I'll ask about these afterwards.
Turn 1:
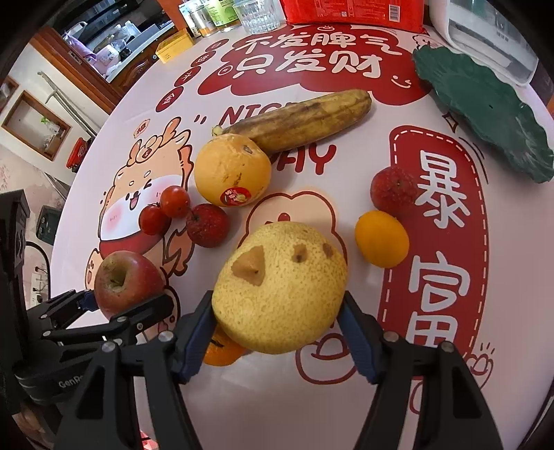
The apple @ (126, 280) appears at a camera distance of 12 centimetres.
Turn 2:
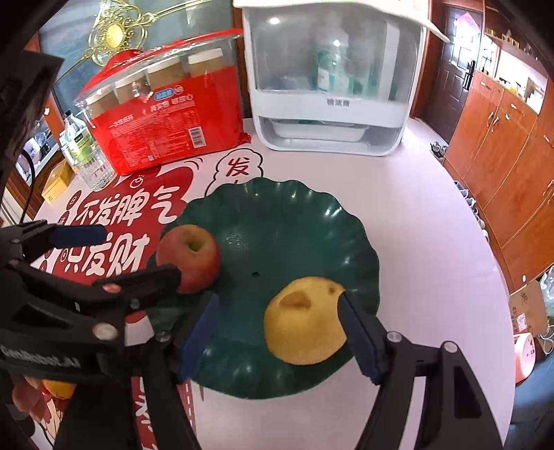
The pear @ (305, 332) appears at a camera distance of 13 centimetres.
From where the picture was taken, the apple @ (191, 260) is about 17 centimetres away.
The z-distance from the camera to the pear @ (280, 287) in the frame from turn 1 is 9 centimetres.
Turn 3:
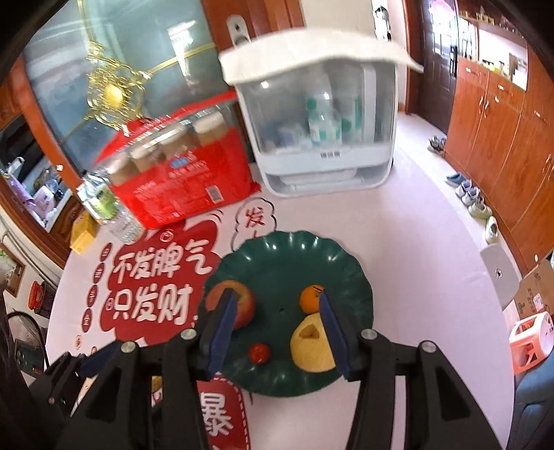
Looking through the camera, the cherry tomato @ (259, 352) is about 23 centimetres away.
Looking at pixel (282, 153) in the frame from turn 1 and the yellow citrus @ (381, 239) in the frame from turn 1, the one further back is pixel (282, 153) in the frame from turn 1.
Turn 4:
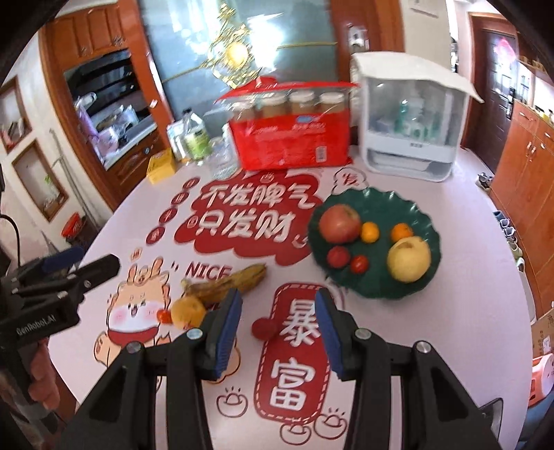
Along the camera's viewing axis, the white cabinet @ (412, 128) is 35 centimetres out.
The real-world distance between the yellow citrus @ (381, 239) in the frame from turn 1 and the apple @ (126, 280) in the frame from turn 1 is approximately 17 centimetres.
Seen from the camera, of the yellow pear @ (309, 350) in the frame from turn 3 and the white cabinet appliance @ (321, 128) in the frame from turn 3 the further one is the white cabinet appliance.
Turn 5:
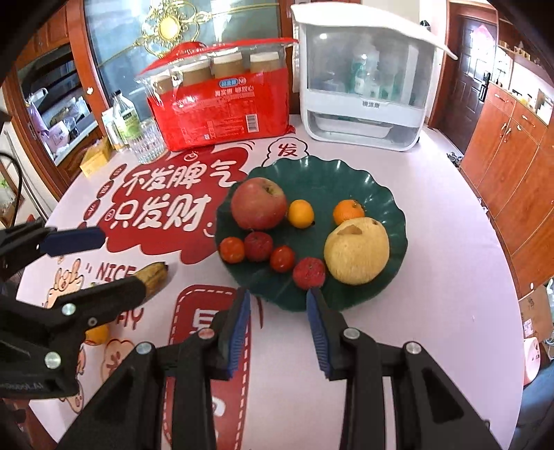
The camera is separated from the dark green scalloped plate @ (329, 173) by 31 centimetres.
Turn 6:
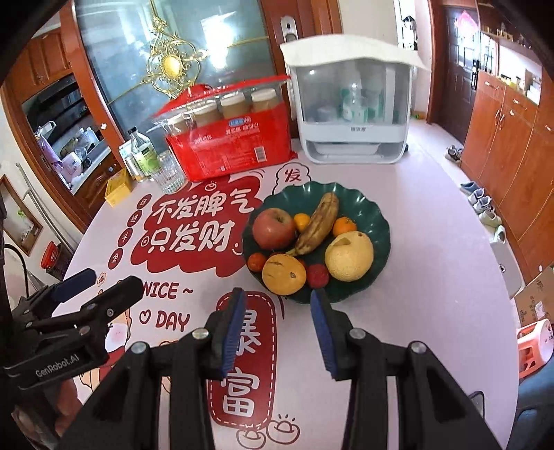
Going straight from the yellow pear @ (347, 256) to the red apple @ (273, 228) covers 12 centimetres.
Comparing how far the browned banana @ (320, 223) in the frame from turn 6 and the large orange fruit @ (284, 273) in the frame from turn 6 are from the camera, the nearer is the large orange fruit.
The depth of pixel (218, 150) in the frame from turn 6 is 45 centimetres.
